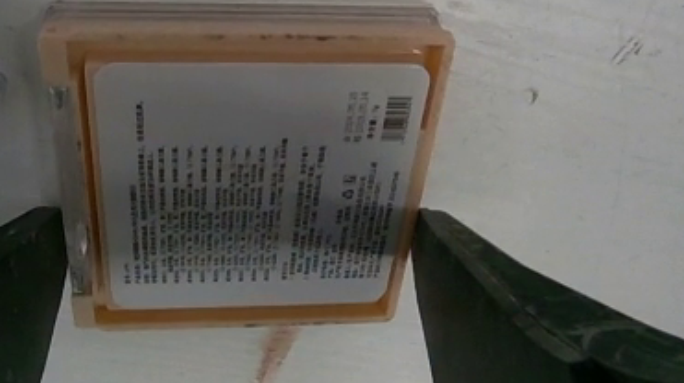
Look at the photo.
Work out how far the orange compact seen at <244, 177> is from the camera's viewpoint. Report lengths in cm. 13.4 cm.
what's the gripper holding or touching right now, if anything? a peach-coloured case with a label
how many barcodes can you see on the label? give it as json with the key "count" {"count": 1}
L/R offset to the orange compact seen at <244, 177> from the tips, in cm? Right: 0.2 cm.
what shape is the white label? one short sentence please it's a rectangle with rounded corners.
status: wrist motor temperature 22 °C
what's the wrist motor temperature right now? 22 °c
